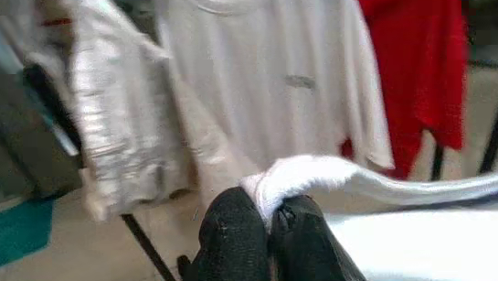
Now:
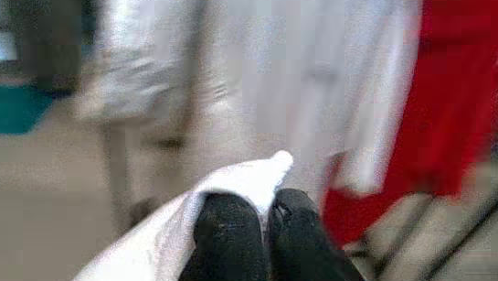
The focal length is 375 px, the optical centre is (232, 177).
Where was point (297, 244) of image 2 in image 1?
on the gripper
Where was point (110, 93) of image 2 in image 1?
[115, 188]
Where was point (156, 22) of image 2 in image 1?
[129, 109]
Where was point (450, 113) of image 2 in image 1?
[431, 61]
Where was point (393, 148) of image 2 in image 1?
[392, 115]
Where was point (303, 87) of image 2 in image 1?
[284, 98]
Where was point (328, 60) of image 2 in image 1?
[296, 66]
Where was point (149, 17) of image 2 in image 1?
[121, 109]
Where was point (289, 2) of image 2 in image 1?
[235, 30]
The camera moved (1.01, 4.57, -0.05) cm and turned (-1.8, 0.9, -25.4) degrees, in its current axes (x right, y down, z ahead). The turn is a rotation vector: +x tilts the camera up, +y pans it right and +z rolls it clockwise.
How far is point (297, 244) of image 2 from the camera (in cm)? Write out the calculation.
In image 1: it moves with the camera, so can't triangulate
Estimated depth ≈ 6.9 cm
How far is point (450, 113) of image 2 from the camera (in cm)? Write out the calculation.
In image 1: (431, 61)
Lens distortion: small
Corrected for the turn = (431, 61) rotated by (1.8, -0.9, 25.4) degrees = (458, 145)
Parallax in y = 145 − 113 = 32 px
Pixels from centre = 145 − 177 = -32 px
Depth = (focal length × move down − pixels from centre × move ahead) ÷ parallax = (375 × 4.57 − (-32) × (-0.05)) ÷ 32 = (1713.75 − 1.6) ÷ 32 = 1712.15 ÷ 32 = 53.5 cm
